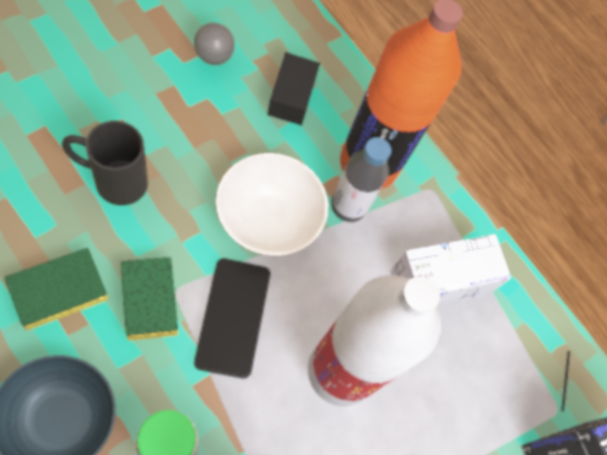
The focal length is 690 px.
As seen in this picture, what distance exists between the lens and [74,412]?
0.773 m

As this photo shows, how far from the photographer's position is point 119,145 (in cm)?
87.2

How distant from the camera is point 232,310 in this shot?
84.4cm

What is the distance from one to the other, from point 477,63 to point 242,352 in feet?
4.714

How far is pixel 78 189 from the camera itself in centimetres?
88.5

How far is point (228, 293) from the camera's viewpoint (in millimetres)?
852

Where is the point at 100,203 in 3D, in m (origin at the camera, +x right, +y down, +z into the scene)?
(-0.258, -0.030, 0.882)

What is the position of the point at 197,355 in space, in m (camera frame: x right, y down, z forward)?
(-0.126, 0.153, 0.815)

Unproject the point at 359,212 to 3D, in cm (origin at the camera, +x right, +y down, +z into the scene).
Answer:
(7.4, -1.9, 90.0)

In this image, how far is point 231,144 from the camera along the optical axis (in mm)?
947

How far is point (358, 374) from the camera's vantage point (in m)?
0.675

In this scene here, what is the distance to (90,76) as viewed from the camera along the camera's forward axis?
3.129 feet

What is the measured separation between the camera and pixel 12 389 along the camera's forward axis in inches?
29.57
